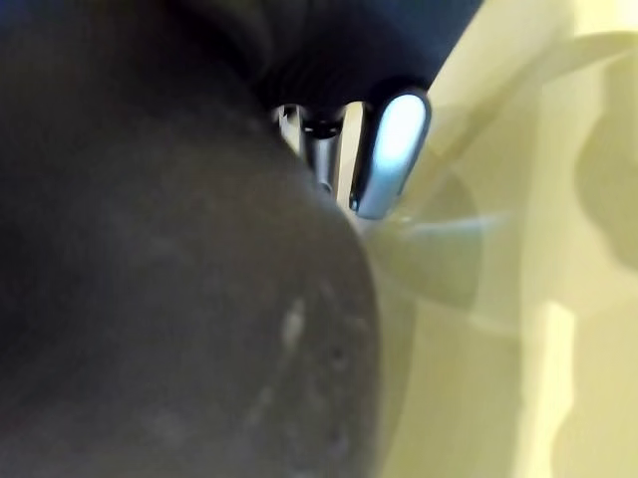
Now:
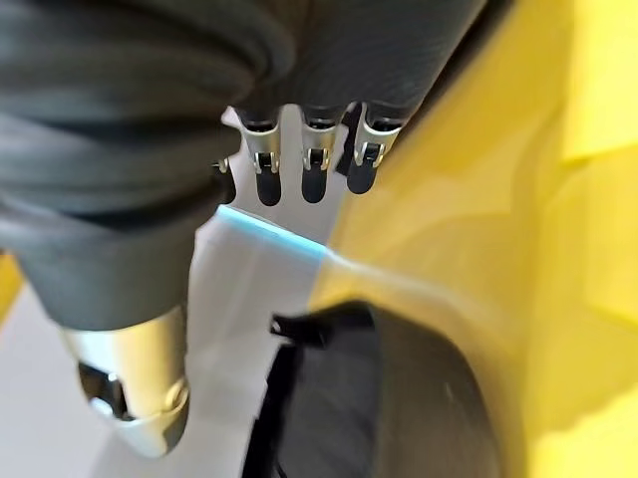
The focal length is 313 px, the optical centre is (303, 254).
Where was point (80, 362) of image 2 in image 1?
on the gripper
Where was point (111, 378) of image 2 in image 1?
moved
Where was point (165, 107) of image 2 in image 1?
on the gripper
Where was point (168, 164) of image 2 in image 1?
on the gripper
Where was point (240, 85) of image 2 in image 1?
on the gripper
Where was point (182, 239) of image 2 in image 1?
on the gripper
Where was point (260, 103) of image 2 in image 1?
on the gripper
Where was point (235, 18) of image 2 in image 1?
on the gripper
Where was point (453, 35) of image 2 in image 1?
on the gripper
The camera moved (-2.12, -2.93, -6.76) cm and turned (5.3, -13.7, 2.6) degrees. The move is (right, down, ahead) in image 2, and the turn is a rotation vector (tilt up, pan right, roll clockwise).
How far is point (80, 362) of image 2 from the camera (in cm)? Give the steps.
In image 1: it moves with the camera, so can't triangulate
Depth ~ 7.5 cm
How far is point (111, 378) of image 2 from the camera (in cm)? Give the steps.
In image 1: it moved, so can't triangulate
Depth ~ 7.6 cm
